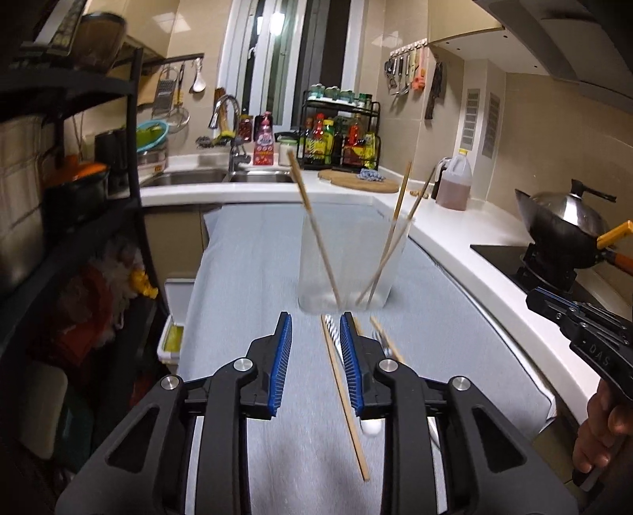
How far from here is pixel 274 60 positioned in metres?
1.027

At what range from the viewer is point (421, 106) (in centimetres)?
79.8

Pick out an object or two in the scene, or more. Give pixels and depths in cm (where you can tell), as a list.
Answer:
- grey mat [253, 277]: 42.0 cm
- striped-handled utensil [332, 330]: 32.6 cm
- chopstick [343, 390]
- clear plastic cup [348, 257]
- wok [563, 225]
- fork [382, 340]

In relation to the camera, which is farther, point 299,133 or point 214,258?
point 299,133

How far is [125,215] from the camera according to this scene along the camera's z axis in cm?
55.1

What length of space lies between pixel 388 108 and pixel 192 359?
1.288 metres

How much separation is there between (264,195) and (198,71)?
2.914ft

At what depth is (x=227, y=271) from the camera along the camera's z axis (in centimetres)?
42.5

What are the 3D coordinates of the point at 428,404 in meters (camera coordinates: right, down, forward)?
(0.037, 0.049, 0.064)

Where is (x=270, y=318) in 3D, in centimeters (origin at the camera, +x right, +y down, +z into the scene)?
(-6.6, 8.8, 33.8)

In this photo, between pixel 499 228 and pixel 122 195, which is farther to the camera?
pixel 499 228

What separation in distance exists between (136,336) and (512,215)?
1.479 metres

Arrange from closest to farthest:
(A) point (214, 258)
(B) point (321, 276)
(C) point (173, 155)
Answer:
(B) point (321, 276), (A) point (214, 258), (C) point (173, 155)

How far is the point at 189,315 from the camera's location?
32.7 cm

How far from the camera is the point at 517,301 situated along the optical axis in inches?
12.97

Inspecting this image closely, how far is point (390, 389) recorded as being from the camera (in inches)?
2.72

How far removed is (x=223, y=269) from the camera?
43.2cm

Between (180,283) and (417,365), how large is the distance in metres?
0.838
